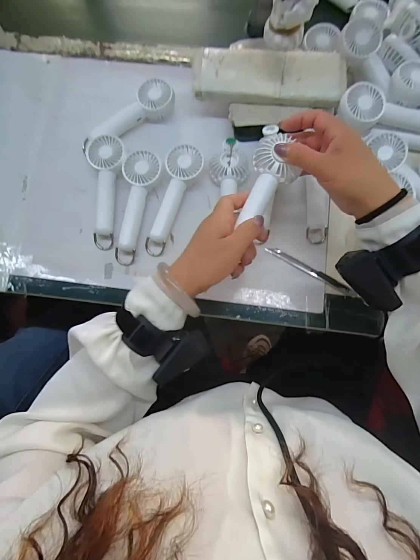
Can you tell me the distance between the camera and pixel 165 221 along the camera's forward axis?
1.361ft

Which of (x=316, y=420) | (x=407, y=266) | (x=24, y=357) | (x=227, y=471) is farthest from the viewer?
(x=24, y=357)

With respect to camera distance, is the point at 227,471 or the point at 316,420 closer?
the point at 227,471

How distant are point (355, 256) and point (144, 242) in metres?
0.276

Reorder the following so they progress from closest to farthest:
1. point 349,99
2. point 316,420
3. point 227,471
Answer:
point 227,471 < point 316,420 < point 349,99

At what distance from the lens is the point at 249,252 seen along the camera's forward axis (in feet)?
1.068

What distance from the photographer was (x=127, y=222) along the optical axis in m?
0.418

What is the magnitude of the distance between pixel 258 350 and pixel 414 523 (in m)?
0.711

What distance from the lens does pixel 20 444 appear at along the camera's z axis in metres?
0.262

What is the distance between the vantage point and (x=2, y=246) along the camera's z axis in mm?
432

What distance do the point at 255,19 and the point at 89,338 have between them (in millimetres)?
514

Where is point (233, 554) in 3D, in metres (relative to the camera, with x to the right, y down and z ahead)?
(0.013, 0.156, 0.165)

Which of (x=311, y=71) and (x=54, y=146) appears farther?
(x=54, y=146)

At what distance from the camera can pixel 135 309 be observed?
29.6 cm

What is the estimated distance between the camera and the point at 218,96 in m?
0.418

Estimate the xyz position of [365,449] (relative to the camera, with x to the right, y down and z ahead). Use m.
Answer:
(0.116, 0.127, 0.217)

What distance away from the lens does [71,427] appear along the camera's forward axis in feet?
0.915

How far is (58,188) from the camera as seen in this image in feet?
1.504

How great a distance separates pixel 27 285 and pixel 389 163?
54.7 cm

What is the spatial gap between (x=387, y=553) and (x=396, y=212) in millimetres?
258

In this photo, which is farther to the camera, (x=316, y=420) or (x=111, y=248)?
(x=111, y=248)

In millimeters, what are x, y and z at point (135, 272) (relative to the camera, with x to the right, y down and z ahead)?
(-108, -11, 419)

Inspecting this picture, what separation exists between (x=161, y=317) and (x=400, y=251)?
243 millimetres
